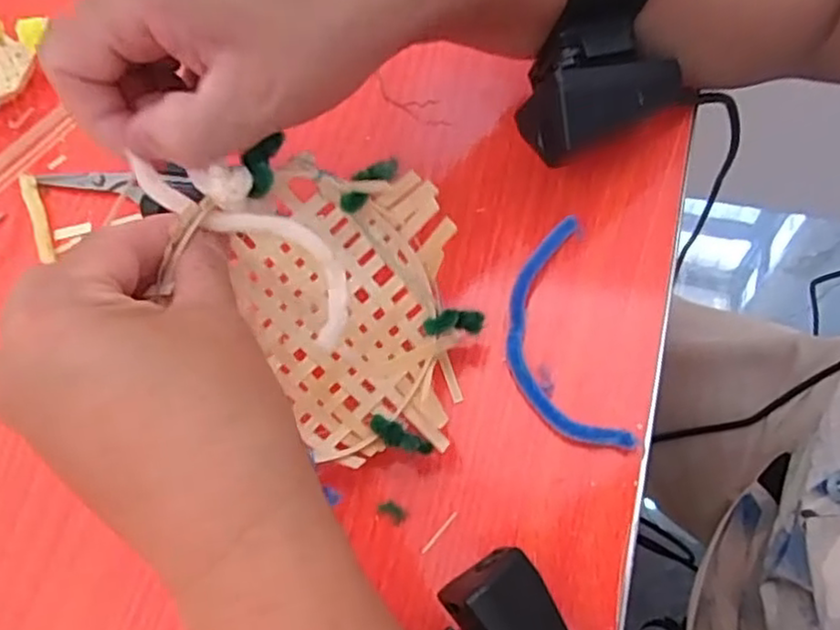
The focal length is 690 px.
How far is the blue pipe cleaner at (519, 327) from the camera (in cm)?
29.5
